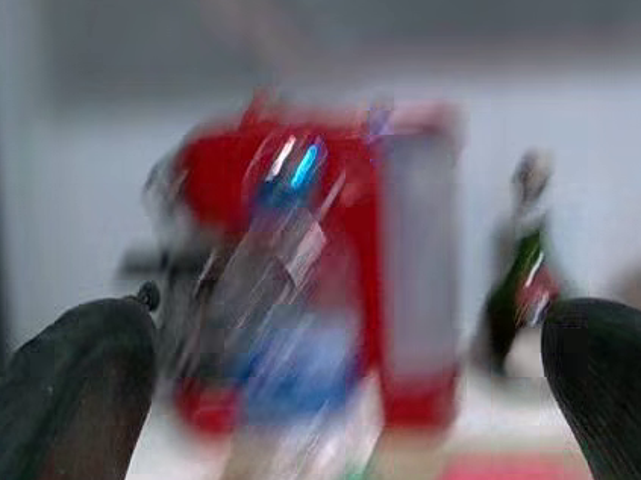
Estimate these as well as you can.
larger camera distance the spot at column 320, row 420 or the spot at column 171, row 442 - The spot at column 171, row 442
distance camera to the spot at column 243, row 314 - 28.1 cm
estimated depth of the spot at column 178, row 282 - 57.1 cm
